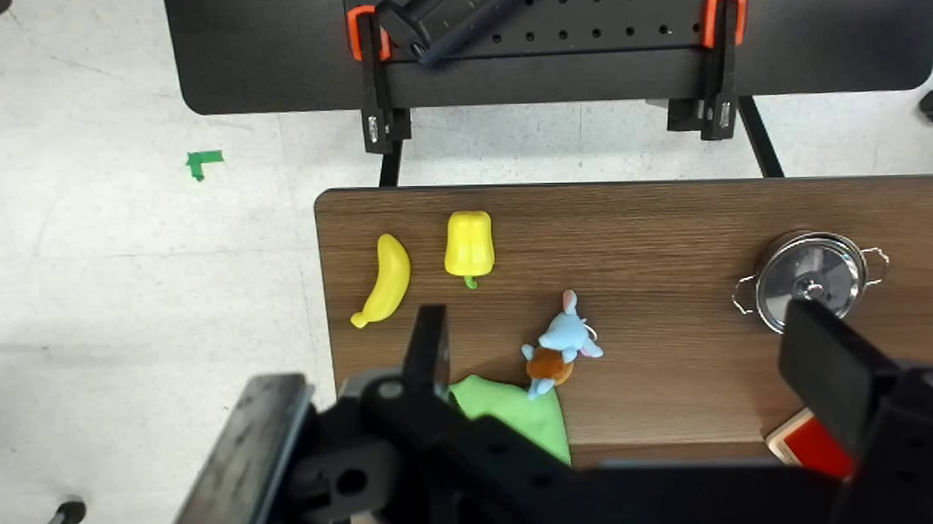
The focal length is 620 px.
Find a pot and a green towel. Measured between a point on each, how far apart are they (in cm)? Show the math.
Pot: at (810, 263), depth ≈ 55.6 cm
Green towel: at (485, 397), depth ≈ 61.9 cm
Difference across the image ≈ 32.6 cm
Depth difference = 61.9 − 55.6 = 6.3 cm
Straight-line distance = √(difference across the image² + depth difference²) = √(32.6² + 6.3²) = 33.2 cm
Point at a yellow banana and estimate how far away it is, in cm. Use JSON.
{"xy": [392, 278], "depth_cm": 57.1}
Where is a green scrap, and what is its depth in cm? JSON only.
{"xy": [206, 156], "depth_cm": 125.4}
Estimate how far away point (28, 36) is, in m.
1.178
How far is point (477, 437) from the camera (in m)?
0.096
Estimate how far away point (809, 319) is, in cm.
15.1
